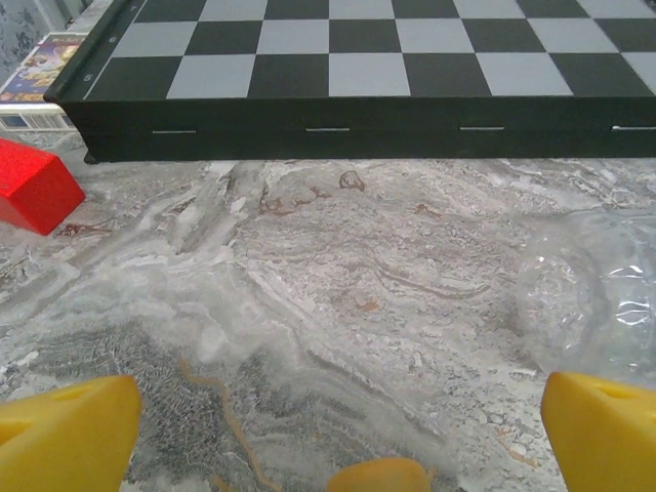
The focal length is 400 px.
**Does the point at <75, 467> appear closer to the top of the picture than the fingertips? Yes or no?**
No.

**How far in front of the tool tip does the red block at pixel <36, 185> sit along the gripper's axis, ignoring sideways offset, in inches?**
4.2

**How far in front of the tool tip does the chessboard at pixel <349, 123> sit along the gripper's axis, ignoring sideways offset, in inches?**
5.6

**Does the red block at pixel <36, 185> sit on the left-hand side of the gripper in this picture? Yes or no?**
Yes.

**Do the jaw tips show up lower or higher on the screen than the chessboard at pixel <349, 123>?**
Lower.

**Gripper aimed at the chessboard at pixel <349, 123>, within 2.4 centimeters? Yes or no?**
No.

